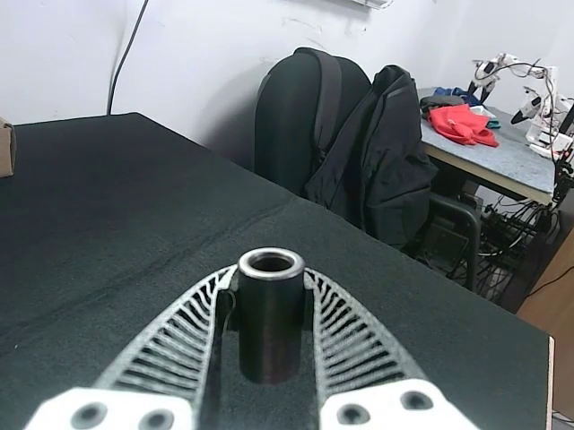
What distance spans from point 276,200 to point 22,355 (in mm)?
298

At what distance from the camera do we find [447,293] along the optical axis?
39.5 cm

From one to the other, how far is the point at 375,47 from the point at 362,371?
123.3cm

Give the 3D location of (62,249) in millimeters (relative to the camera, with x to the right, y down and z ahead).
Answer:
(-177, 33, 329)

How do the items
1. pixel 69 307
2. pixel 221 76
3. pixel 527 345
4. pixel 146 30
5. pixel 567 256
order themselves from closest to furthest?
1. pixel 69 307
2. pixel 527 345
3. pixel 146 30
4. pixel 221 76
5. pixel 567 256

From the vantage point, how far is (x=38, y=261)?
31.2 cm

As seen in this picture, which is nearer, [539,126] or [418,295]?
[418,295]

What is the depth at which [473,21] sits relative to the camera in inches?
65.79

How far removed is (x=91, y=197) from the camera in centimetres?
40.3

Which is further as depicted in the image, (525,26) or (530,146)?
(525,26)

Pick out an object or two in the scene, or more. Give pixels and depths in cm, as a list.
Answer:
- sleeve [269, 322]: 11.7 cm

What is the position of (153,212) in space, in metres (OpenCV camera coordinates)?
(-0.127, 0.004, 0.403)

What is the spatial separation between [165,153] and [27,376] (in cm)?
33.7

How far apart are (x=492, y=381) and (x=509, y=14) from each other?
1744mm

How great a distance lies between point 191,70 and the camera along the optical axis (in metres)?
0.678

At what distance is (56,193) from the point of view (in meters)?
0.395

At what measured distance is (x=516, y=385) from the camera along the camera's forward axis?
31.1 cm

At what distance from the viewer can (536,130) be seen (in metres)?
1.309
